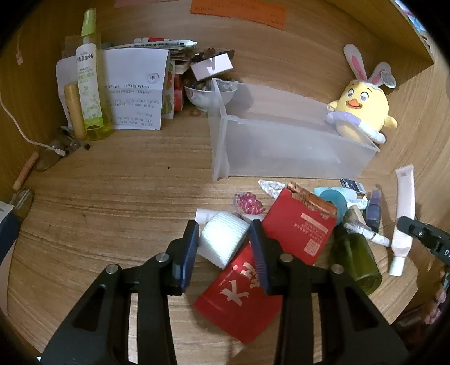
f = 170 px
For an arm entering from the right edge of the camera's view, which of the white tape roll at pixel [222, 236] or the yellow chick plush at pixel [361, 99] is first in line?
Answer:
the yellow chick plush
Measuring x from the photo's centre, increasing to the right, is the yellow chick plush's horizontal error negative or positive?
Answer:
positive
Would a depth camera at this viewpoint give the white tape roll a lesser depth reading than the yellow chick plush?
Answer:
yes
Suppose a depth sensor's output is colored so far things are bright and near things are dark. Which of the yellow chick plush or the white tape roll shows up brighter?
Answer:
the yellow chick plush
